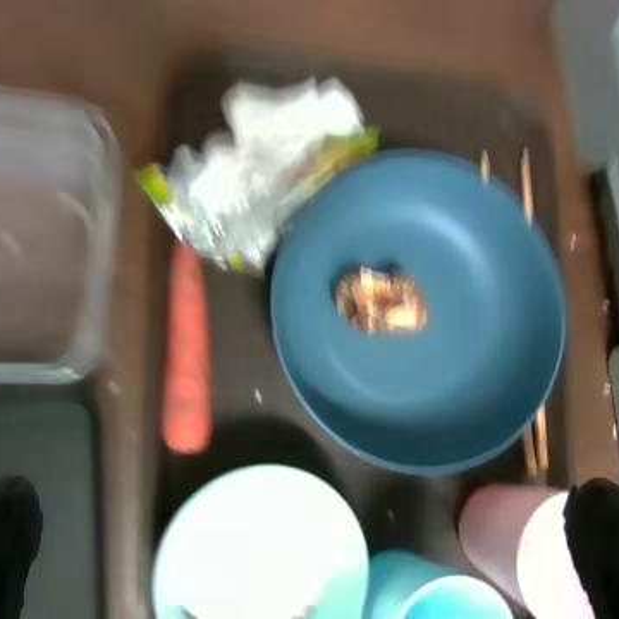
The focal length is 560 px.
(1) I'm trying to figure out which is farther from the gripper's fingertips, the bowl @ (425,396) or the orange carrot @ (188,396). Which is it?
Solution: bowl
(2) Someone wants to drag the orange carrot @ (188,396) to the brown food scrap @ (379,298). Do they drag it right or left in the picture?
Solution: right
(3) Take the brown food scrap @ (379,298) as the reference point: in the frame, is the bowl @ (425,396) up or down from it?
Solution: down
